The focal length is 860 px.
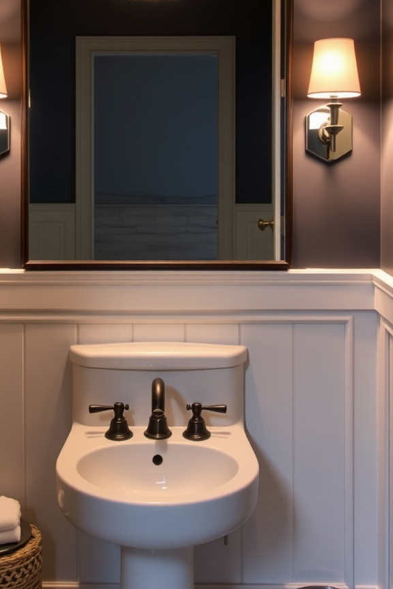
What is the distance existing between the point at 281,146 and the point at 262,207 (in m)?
0.17

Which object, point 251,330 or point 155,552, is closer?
point 155,552

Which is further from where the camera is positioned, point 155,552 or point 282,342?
point 282,342

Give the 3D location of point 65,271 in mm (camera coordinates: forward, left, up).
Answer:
(2345, 356, 62)

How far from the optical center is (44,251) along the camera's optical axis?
2.34 metres

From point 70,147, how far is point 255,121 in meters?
0.51

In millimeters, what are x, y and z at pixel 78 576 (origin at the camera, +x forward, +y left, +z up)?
(2468, 328, -777)

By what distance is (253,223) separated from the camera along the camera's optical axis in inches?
92.8

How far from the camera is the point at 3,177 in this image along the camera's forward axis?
2.33 metres

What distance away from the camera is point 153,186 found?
91.8 inches

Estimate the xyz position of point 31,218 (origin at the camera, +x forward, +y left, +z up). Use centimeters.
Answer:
(233, 45, 21)

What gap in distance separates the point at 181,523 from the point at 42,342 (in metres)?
0.76

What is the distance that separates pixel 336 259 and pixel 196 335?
438 millimetres

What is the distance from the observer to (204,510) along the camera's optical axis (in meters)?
1.84

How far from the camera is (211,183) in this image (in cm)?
234

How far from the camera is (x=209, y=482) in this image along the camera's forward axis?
2.17 metres

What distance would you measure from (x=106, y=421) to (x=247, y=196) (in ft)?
2.34

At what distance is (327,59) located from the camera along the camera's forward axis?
222 cm

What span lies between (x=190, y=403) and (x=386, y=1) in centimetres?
118

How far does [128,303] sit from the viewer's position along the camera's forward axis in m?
2.36
